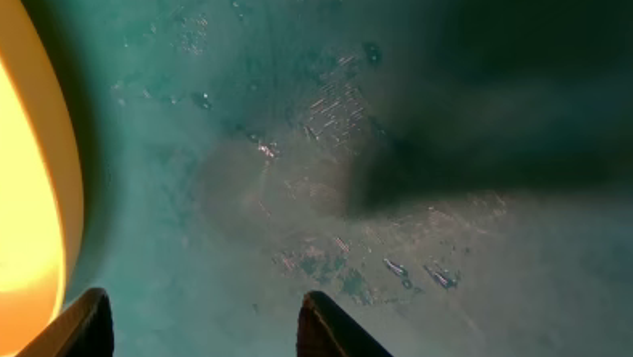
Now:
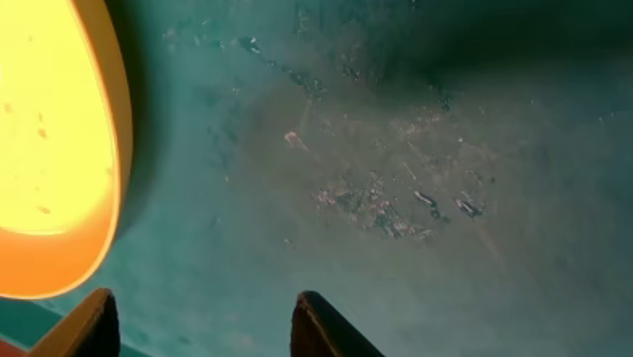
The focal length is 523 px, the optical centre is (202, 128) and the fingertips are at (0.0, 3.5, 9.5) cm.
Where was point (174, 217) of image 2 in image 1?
[134, 276]
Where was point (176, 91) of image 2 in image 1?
[126, 147]
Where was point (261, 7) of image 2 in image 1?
[210, 61]
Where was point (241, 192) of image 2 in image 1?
[201, 253]
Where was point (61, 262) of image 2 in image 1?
[15, 322]
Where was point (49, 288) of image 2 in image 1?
[1, 350]
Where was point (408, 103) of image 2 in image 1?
[372, 167]
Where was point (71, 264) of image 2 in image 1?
[24, 325]
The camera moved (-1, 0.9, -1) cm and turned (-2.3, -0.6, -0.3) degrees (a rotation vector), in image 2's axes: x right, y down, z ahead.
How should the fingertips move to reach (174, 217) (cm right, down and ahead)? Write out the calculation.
Same point in image 1: (134, 276)
Lens distortion: small
Without the rotation = (134, 276) rotated by (2.3, 0.6, 0.3) degrees = (140, 253)
Disparity in y = 253 - 217 = 36 px
Pixels from centre = 253 - 128 = 125 px
Depth = (focal length · move down - pixels from centre · move ahead) / disparity = (523 · 0.9 - 125 · (-1)) / 36 = (470.7 - (-125)) / 36 = 595.7 / 36 = 16.5 cm
Right of the camera = (x - centre x) · depth / focal length = (174 - 202) · 16.5 / 523 = -0.9 cm
Down from the camera = (y - centre y) · depth / focal length = (217 - 128) · 16.5 / 523 = 2.8 cm
Offset = (right, down, depth) - fingertips = (-0.9, 2.8, 16.5) - (0.0, 3.5, 9.5) = (-0.9, -0.7, 7.0) cm
If I closed now, would that point be between the fingertips? no
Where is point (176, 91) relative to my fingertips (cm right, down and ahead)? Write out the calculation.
Same point in image 1: (126, 147)
Lens distortion: small
Without the rotation = (126, 147) rotated by (2.3, 0.6, 0.3) degrees = (132, 126)
Disparity in x = 132 - 176 = -44 px
Pixels from centre = 132 - 202 = -70 px
Depth = (focal length · move right - pixels from centre · move ahead) / disparity = (523 · (-1) - (-70) · (-1)) / (-44) = (-523 - 70) / (-44) = -593 / (-44) = 13.5 cm
Right of the camera = (x - centre x) · depth / focal length = (176 - 202) · 13.5 / 523 = -0.7 cm
Down from the camera = (y - centre y) · depth / focal length = (91 - 128) · 13.5 / 523 = -1.0 cm
Offset = (right, down, depth) - fingertips = (-0.7, -1.0, 13.5) - (0.0, 3.5, 9.5) = (-0.7, -4.5, 4.0) cm
If I closed now, would that point be between the fingertips? no
